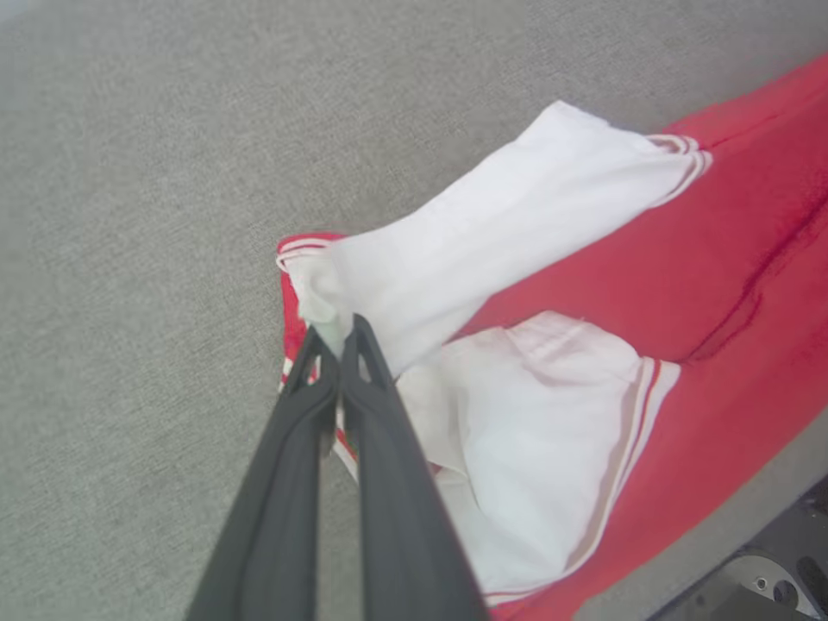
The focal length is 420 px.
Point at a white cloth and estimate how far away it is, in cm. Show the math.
Position in the image: (533, 399)
Endpoints: (515, 327), (602, 531)
Size in pixels = √((602 - 515)² + (531 - 327)²) = 222 px
True size ≈ 9.3 cm
Depth = focal length · true size / size in pixels = 420 · 9.3 / 222 = 17.6 cm
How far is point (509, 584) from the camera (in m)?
0.164
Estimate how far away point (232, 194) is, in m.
0.223
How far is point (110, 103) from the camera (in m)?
0.244
